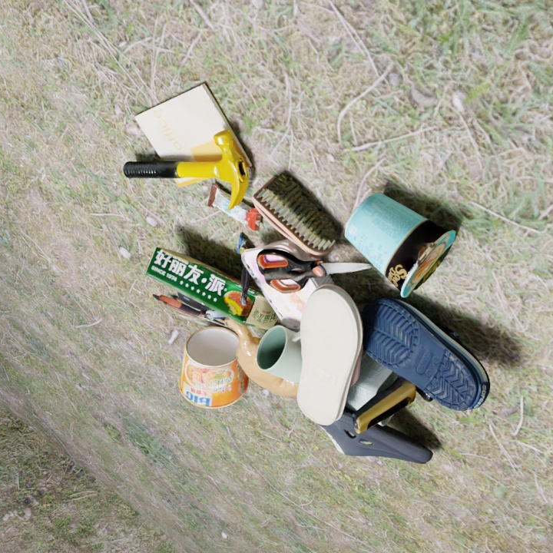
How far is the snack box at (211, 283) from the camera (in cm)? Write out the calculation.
Edges: (152, 257), (276, 321)
True span parallel to the image plane ~ 25.8 cm
Span in pixels = sqrt((276 - 152)**2 + (321 - 257)**2) = 140 px
Focal length ~ 700 px
Depth = focal length * true span / span in pixels = 700 * 25.8 / 140 = 129.0 cm
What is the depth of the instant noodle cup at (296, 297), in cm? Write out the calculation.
Edges: (244, 250), (299, 329)
True span parallel to the image plane ~ 16.0 cm
Span in pixels = sqrt((299 - 244)**2 + (329 - 250)**2) = 96 px
Depth = focal length * true span / span in pixels = 700 * 16.0 / 96 = 116.7 cm
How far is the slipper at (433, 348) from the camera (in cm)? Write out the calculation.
Edges: (362, 311), (485, 400)
True span parallel to the image plane ~ 23.0 cm
Span in pixels = sqrt((485 - 362)**2 + (400 - 311)**2) = 152 px
Depth = focal length * true span / span in pixels = 700 * 23.0 / 152 = 105.9 cm
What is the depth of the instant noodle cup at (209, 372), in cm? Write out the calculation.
Edges: (213, 326), (213, 408)
True span parallel to the image plane ~ 17.4 cm
Span in pixels = 408 - 326 = 82 px
Depth = focal length * true span / span in pixels = 700 * 17.4 / 82 = 148.5 cm
